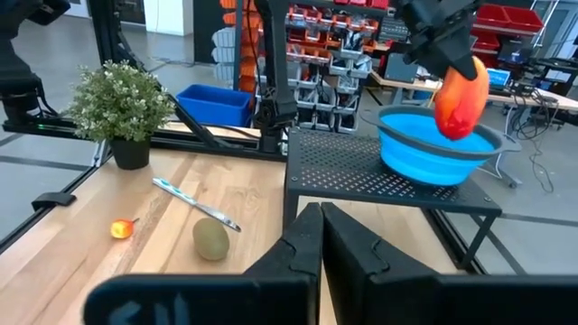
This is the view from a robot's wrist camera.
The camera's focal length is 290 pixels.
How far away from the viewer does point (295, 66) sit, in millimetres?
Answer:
Roughly 2197 mm
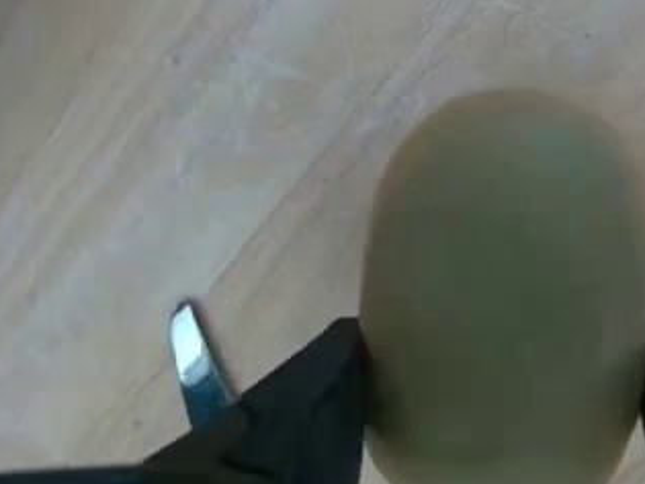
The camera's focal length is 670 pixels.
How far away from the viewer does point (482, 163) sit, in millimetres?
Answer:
Roughly 91 mm
